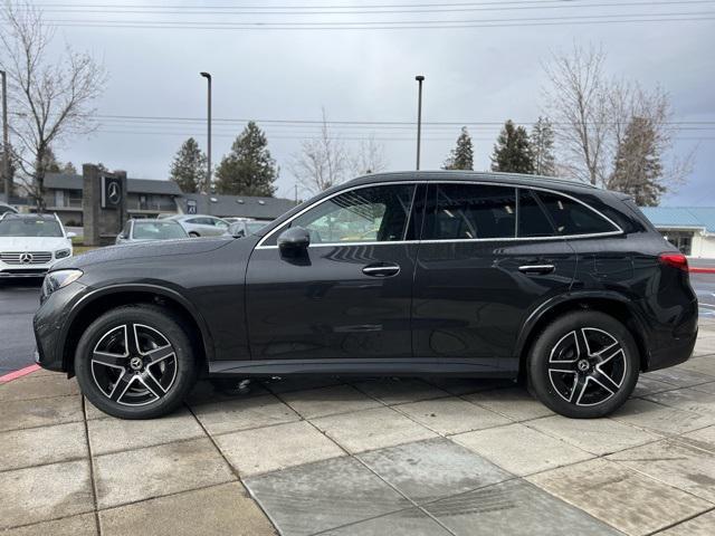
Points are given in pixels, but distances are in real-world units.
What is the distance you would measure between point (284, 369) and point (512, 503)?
178cm

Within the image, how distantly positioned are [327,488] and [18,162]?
24.9 metres

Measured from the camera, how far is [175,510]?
9.37 feet

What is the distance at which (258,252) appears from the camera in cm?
408

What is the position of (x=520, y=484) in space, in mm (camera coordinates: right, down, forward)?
(898, 1195, 3174)

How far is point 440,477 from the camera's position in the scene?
3.24 metres

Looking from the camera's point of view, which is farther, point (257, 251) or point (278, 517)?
point (257, 251)

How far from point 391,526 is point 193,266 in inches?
87.4

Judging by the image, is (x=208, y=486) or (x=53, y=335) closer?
(x=208, y=486)

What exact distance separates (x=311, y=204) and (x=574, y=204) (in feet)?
6.41

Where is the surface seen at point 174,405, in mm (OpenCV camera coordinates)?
(-1303, 985, 4098)

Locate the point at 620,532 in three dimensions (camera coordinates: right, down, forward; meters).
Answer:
(1.24, 1.24, 2.70)

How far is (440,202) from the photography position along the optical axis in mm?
4238

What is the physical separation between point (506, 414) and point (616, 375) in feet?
2.76

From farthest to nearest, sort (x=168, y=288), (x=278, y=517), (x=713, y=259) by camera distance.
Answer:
(x=713, y=259)
(x=168, y=288)
(x=278, y=517)

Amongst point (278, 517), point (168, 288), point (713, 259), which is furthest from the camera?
point (713, 259)

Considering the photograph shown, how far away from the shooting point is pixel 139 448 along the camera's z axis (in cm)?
360

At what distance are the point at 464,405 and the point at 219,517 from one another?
2.25 metres

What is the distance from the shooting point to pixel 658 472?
3348 millimetres

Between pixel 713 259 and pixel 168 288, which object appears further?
pixel 713 259

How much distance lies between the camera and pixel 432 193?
4.25m

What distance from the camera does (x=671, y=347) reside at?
13.8ft

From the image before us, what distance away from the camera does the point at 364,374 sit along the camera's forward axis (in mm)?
4070
